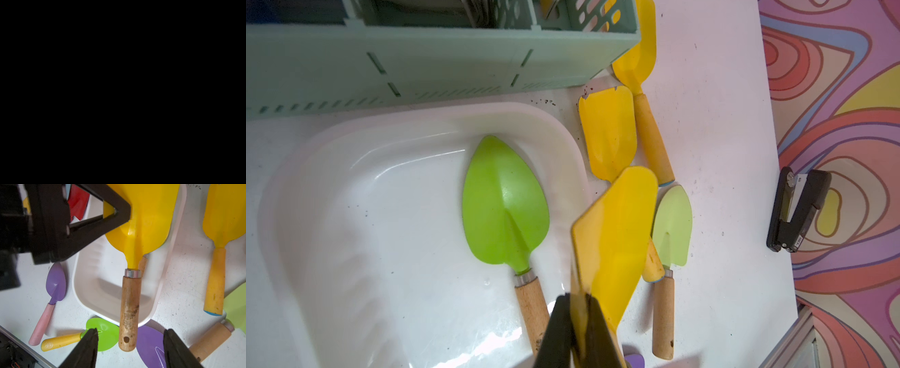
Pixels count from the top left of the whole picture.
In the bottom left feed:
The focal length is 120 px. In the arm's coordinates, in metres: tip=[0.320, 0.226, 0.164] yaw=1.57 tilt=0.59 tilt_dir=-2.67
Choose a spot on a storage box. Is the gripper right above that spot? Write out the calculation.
Storage box: pixel (97, 291)
Where the gripper would land: (152, 304)
Offset right in the image ≈ -0.130 m
Offset up in the image ≈ 0.012 m
Image right, in the arm's axes = (cos(yaw), sin(yaw)) = (cos(1.57), sin(1.57)) = (0.001, 1.000)
Image up, in the arm's axes = (-sin(yaw), cos(yaw)) = (-1.000, 0.001)
Move = offset right × image right + offset up × image up = -0.130 × (0.001, 1.000) + 0.012 × (-1.000, 0.001) = (-0.012, -0.130) m
Goal = tip + move = (0.320, 0.226) + (-0.012, -0.130) = (0.308, 0.096) m
Length of the move = √((-0.012)² + (-0.130)²) = 0.131 m
Lined up (within 0.02 m)? 0.131 ≥ 0.02, so no
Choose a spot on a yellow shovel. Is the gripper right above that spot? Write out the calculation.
Yellow shovel: pixel (143, 209)
Where the gripper would land: (152, 304)
Offset right in the image ≈ 0.003 m
Offset up in the image ≈ 0.111 m
Image right, in the arm's axes = (cos(yaw), sin(yaw)) = (cos(1.57), sin(1.57)) = (0.001, 1.000)
Image up, in the arm's axes = (-sin(yaw), cos(yaw)) = (-1.000, 0.001)
Move = offset right × image right + offset up × image up = 0.003 × (0.001, 1.000) + 0.111 × (-1.000, 0.001) = (-0.111, 0.003) m
Goal = tip + move = (0.320, 0.226) + (-0.111, 0.003) = (0.209, 0.229) m
Length of the move = √((-0.111)² + 0.003²) = 0.111 m
Lined up (within 0.02 m)? 0.111 ≥ 0.02, so no
